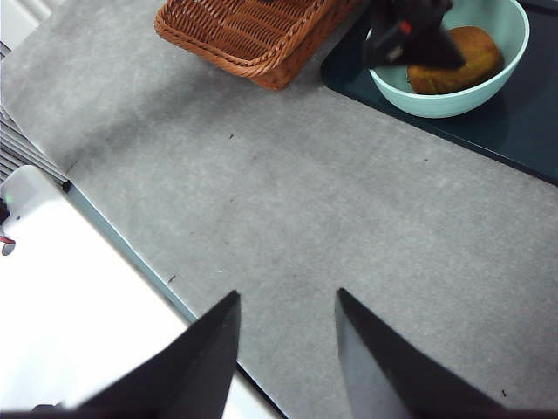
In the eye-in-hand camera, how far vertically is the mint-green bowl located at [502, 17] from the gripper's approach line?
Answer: up: 100 millimetres
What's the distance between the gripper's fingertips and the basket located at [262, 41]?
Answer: 396 millimetres
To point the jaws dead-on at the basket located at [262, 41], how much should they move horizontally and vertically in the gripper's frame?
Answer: left: 26 millimetres, up: 87 millimetres
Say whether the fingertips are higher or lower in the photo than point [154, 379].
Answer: higher
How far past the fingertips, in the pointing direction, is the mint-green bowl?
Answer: 243 millimetres
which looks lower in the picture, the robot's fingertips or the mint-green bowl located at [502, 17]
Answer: the robot's fingertips
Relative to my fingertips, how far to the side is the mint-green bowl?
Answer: right: 172 millimetres
